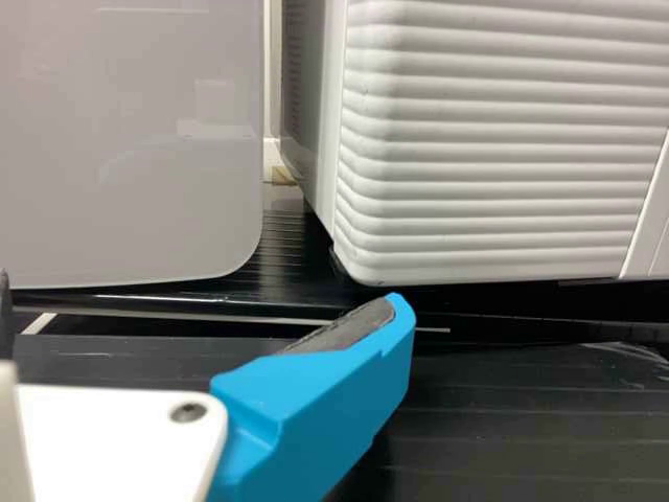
[request] point x=340, y=78 further than 30 centimeters from cam
Reply YES or NO.
[reply] NO
[request] Range to point x=610, y=78, in cm? Roughly is fine. Number only.
[reply] 21
[request] Assess if point x=457, y=191 is at a larger distance from the camera than point x=292, y=439. Reply YES or NO.
[reply] YES
[request] How far away does point x=81, y=246 sit from the point where this was shot, in cm? Roughly is fine. Number only.
[reply] 26
[request] What's the depth of point x=90, y=423 in this frame, in cm? Roughly is fine. Number only.
[reply] 7
[request] Is point x=246, y=324 less than 14 centimeters away from where the picture was taken? Reply YES or NO.
[reply] NO
[request] How far from point x=457, y=191 is point x=246, y=324, in cm? Roughly is fine. Number only.
[reply] 15
